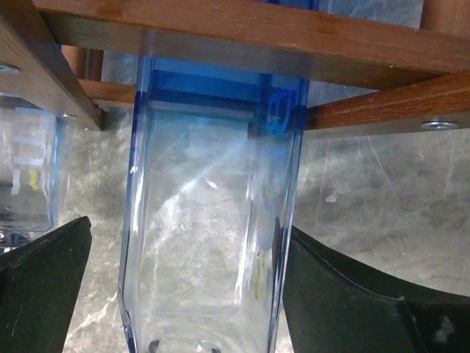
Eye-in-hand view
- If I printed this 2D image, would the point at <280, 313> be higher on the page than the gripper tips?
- No.
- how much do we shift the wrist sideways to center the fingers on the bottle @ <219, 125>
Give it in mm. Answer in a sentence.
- To be in line with the bottle @ <219, 125>, the fingertips should slide 15 millimetres to the right.
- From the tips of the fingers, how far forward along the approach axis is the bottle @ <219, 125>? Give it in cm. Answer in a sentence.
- The fingertips would draw even with the bottle @ <219, 125> after a forward move of 1 centimetre.
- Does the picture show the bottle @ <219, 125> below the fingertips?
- No.
